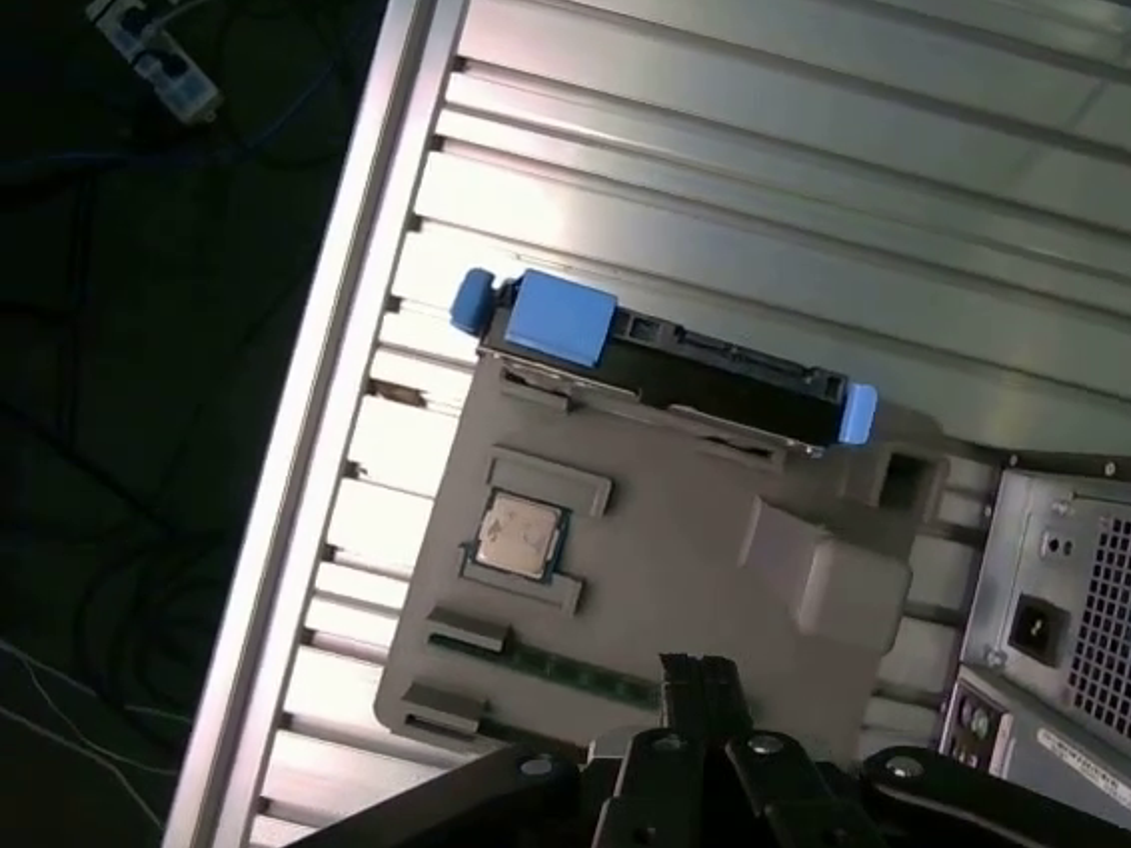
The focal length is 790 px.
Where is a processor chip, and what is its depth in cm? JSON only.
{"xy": [516, 529], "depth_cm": 35.3}
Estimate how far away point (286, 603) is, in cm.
36.4
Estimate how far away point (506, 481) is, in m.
0.354
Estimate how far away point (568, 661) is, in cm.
35.6
